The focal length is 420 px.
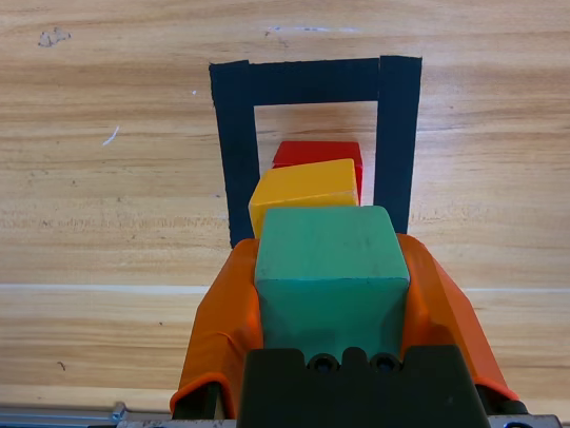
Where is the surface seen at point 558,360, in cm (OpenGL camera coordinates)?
(17.8, -9.5, -25.8)

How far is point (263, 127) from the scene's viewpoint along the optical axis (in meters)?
0.217

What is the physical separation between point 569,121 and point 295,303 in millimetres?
176

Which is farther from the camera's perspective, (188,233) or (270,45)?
(188,233)

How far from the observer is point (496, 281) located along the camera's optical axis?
239 millimetres

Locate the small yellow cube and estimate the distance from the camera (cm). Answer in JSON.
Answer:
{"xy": [303, 191], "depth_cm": 14.8}

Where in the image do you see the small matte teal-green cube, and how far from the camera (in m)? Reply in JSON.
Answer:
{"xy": [330, 278], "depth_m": 0.109}

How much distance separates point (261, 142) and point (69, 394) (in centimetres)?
25.2

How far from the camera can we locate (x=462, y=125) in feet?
0.674

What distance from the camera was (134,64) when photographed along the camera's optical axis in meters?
0.211

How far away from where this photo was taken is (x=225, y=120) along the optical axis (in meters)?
0.217

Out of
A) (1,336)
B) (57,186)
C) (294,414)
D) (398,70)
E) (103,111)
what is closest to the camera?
(294,414)

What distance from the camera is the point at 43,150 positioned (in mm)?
235

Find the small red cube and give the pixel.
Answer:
(319, 155)

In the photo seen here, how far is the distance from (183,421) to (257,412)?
0.058 feet

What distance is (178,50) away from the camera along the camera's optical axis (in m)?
0.206

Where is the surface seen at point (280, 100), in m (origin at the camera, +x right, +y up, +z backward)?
(-0.002, 0.057, -0.210)

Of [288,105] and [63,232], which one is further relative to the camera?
[63,232]

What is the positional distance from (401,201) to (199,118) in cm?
11.6

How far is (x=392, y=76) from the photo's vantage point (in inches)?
7.87
